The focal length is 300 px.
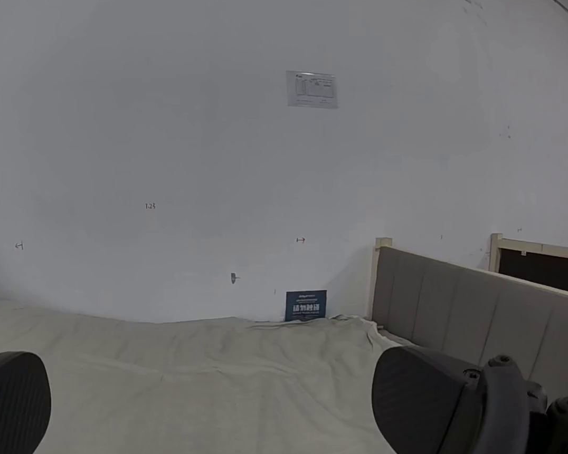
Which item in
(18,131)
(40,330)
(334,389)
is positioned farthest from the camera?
(18,131)

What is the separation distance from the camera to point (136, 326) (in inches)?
38.82

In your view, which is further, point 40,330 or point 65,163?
point 65,163

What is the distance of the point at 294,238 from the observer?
4.025 feet

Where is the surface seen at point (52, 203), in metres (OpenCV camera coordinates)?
(-0.955, -0.085, 0.989)

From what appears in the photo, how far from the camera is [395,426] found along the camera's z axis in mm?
80

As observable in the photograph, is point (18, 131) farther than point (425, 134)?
No

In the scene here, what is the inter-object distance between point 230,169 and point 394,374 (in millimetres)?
1124

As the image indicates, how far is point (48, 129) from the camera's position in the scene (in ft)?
3.139

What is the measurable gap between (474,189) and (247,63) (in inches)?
51.51

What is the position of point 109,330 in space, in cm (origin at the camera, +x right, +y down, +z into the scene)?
(-59.9, 38.7, 90.2)

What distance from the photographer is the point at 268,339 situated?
3.257 ft

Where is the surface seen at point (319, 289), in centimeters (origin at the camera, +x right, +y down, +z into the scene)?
(15.6, 26.5, 126.7)

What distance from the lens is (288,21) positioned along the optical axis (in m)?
1.159

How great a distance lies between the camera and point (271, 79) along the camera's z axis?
1.161 meters

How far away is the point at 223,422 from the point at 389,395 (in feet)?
1.971

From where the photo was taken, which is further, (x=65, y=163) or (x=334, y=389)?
(x=65, y=163)

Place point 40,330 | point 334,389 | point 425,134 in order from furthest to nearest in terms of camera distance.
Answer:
1. point 425,134
2. point 40,330
3. point 334,389

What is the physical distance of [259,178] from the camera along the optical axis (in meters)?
1.179

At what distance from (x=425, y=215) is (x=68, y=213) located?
159.5cm

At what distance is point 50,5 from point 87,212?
1122 millimetres

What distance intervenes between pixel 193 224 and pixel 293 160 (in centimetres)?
47.7

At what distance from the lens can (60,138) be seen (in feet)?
3.201
